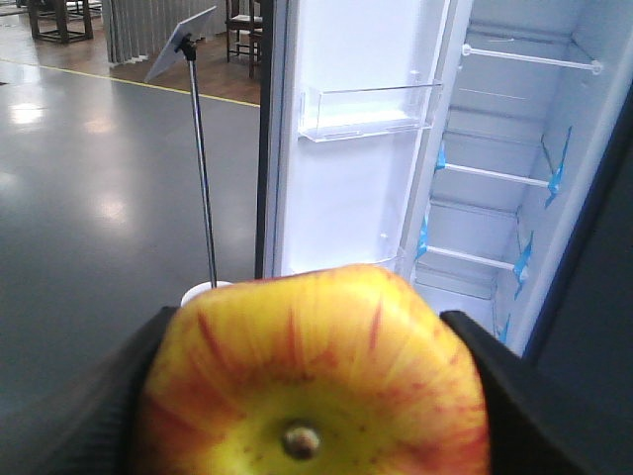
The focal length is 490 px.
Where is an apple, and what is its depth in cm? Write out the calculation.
Position in the image: (326, 371)
Endpoints: (150, 370), (476, 370)
Apparent span = 476 - 150 = 326 px
Actual span: about 6.0 cm
Depth = focal length * actual span / apparent span = 490 * 6.0 / 326 = 9.0 cm
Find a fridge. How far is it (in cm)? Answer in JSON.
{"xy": [436, 131], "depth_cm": 105.1}
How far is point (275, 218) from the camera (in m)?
0.96
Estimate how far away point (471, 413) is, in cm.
8.5
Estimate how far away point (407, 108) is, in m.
0.96
